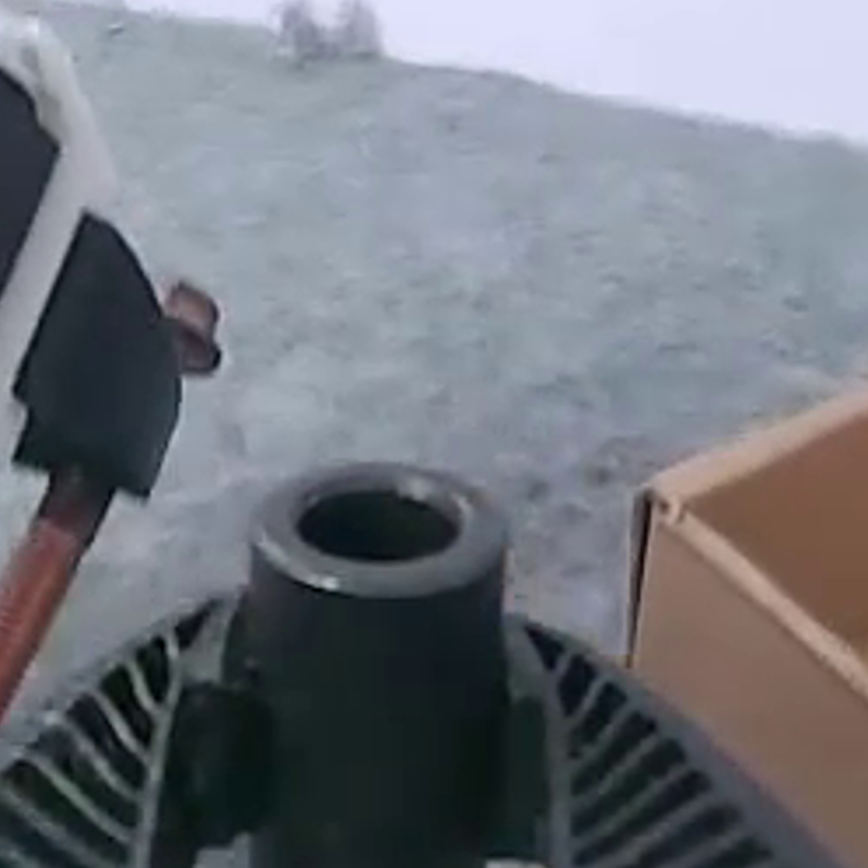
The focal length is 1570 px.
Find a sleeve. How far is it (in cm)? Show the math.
Location: (369, 743)
Opposite edges: (267, 726), (509, 726)
Apparent span = 509 - 267 = 242 px
Real span ≈ 1.7 cm
Depth = focal length × real span / apparent span = 1570 × 1.7 / 242 = 11.0 cm
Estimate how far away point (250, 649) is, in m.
0.11
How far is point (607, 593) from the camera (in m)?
0.25
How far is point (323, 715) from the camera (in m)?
0.11
